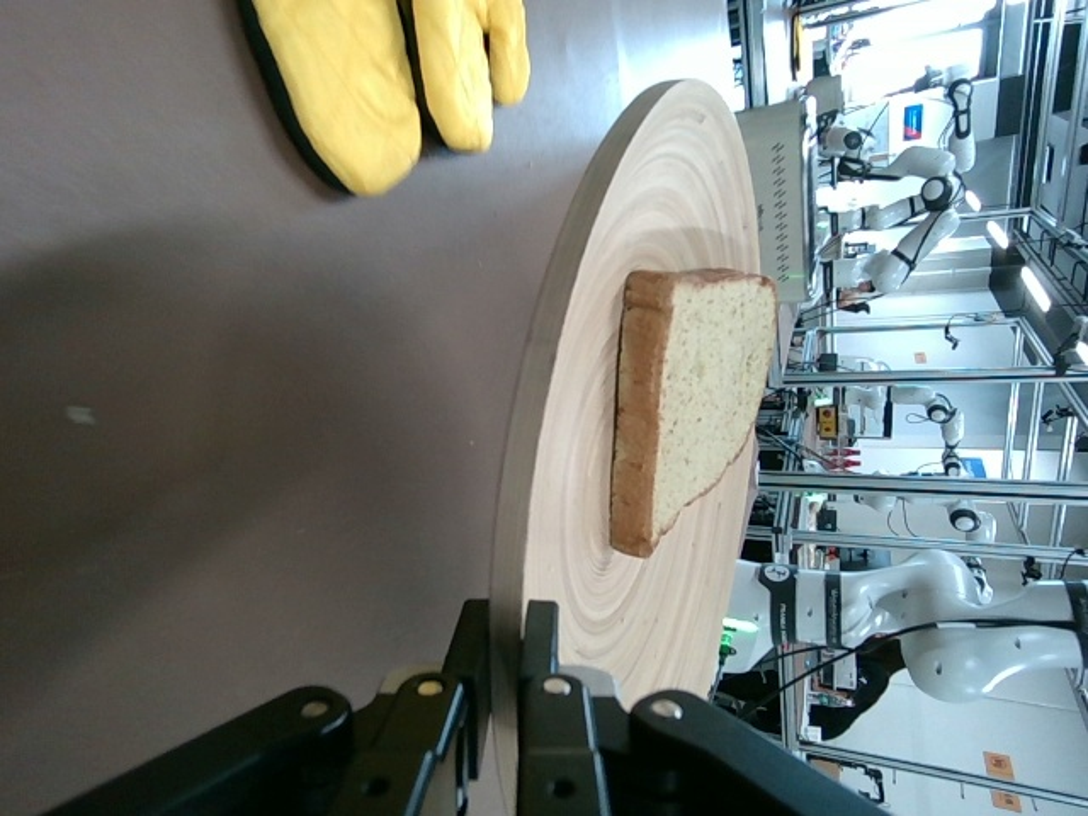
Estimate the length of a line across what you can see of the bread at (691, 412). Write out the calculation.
True size ≈ 9.9 cm
Edge pixels: (685, 506), (701, 271)
Apparent size = √((701 − 685)² + (506 − 271)²) = 236 px
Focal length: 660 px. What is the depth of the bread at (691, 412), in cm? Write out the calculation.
Distance = focal length × true size / apparent size = 660 × 9.9 / 236 = 27.7 cm
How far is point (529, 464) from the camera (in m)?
0.14
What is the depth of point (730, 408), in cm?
30.9
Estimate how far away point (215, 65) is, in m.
0.26
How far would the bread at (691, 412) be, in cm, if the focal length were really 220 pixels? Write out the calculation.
Distance = focal length × true size / apparent size = 220 × 9.9 / 236 = 9.2 cm
